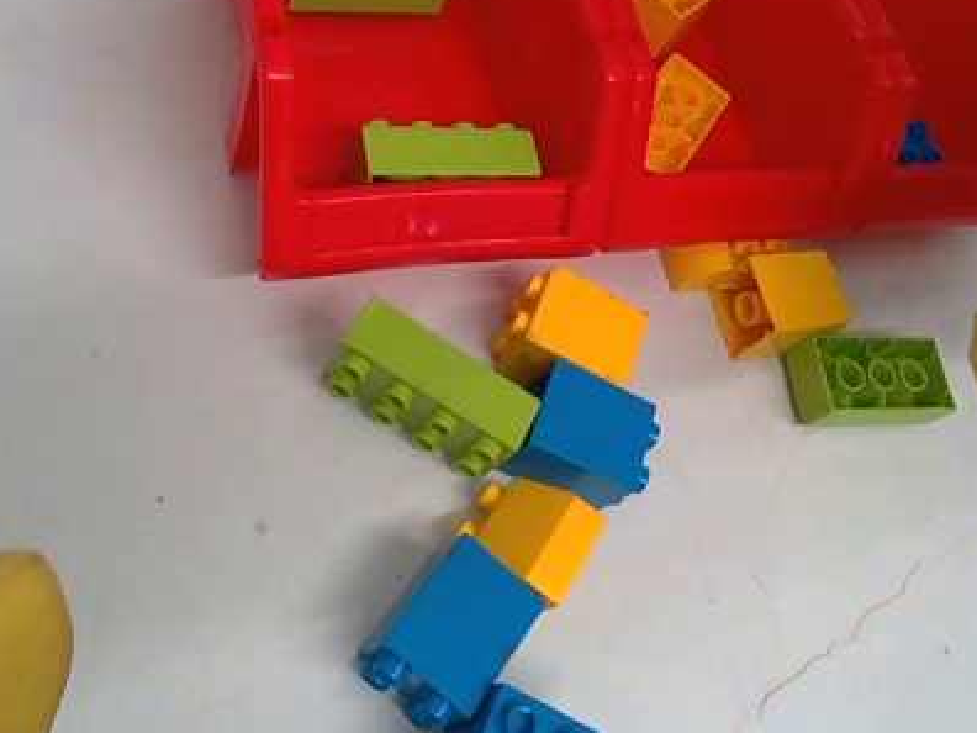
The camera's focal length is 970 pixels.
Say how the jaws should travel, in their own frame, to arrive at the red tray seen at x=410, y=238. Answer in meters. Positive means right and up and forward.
[-0.042, -0.063, 0.211]
